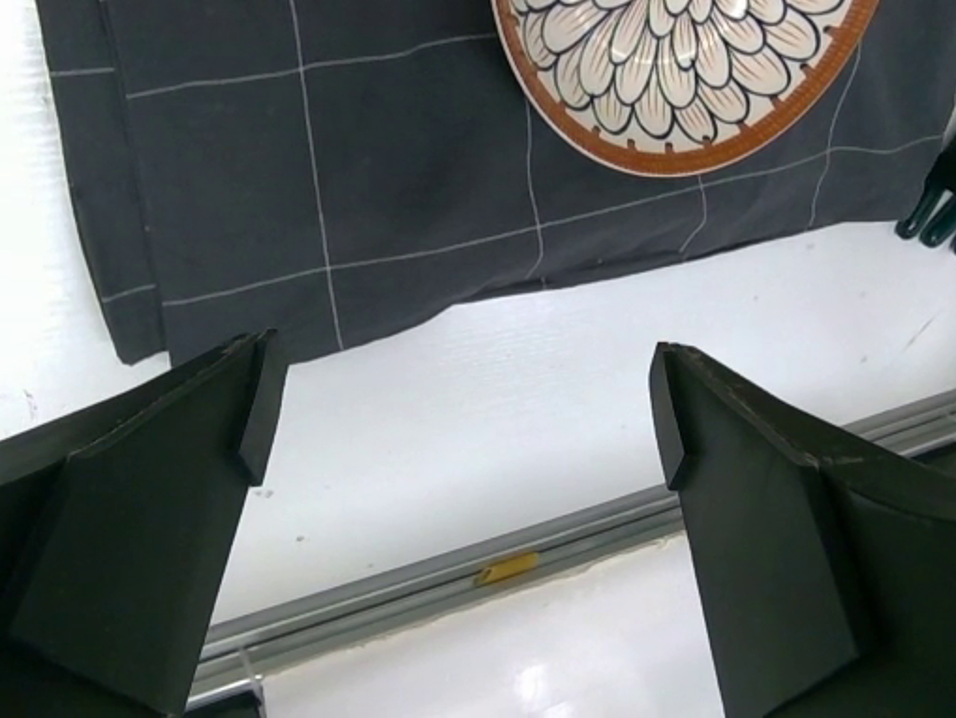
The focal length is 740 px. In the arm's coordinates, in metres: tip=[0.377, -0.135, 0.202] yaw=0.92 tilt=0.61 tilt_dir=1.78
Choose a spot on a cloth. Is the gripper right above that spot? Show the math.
Cloth: pixel (310, 153)
Where the gripper would land: (295, 142)
Offset right in the image ~ 0.006 m
Offset up in the image ~ -0.005 m
Image right, in the arm's axes = (cos(yaw), sin(yaw)) = (cos(0.92), sin(0.92)) = (0.606, 0.796)
Image up, in the arm's axes = (-sin(yaw), cos(yaw)) = (-0.796, 0.606)
Move = offset right * image right + offset up * image up = 0.006 * (0.606, 0.796) + (-0.005) * (-0.796, 0.606) = (0.008, 0.002) m
Target = tip + move = (0.377, -0.135) + (0.008, 0.002) = (0.385, -0.133) m
Distance to move = sqrt(0.008**2 + 0.002**2) = 0.008 m
Lined up (within 0.02 m)? 0.008 < 0.02, so yes
